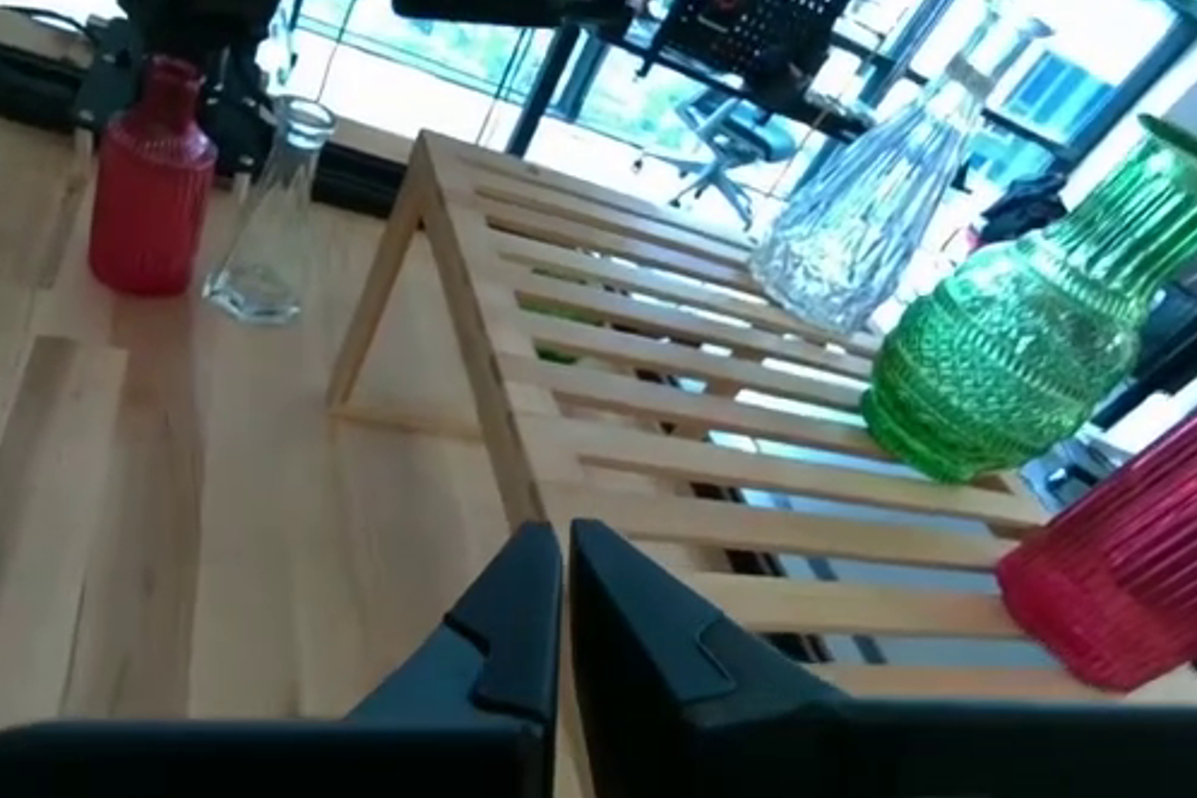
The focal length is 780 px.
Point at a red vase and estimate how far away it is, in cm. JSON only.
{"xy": [155, 145], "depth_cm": 41.1}
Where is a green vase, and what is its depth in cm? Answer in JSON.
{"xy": [1010, 349], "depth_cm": 26.4}
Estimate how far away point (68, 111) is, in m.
0.54
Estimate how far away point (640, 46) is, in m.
2.23
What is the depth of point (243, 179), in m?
0.58
